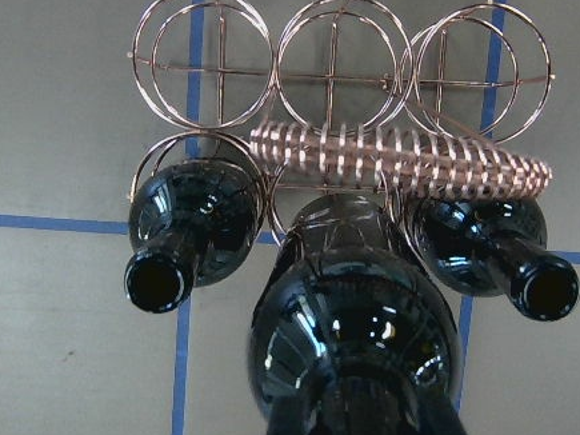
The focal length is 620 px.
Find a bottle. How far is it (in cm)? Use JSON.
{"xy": [194, 223], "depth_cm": 30.4}
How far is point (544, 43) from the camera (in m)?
0.479
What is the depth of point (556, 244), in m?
0.520
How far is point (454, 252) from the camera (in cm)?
34.8
